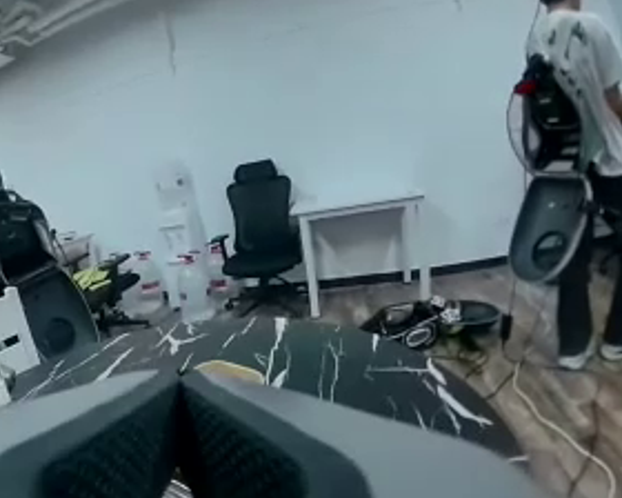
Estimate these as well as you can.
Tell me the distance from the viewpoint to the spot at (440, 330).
About 71.2 inches
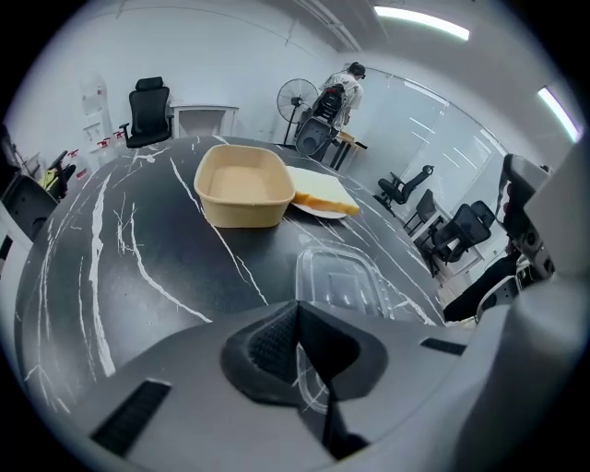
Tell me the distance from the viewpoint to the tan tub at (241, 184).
About 8.2 inches
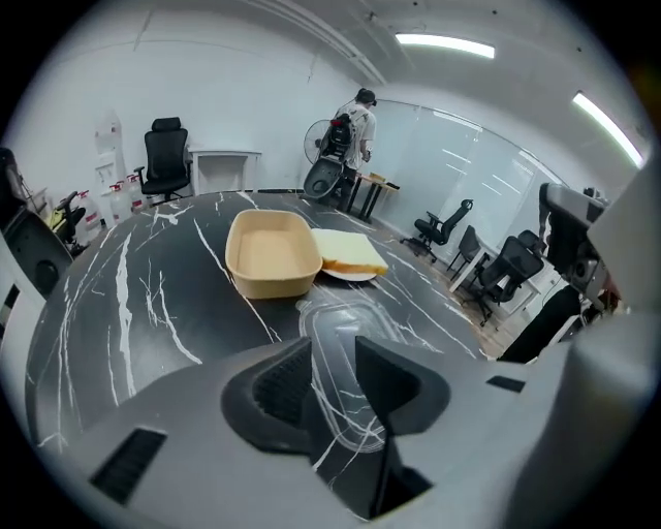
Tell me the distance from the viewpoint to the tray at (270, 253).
About 9.4 inches
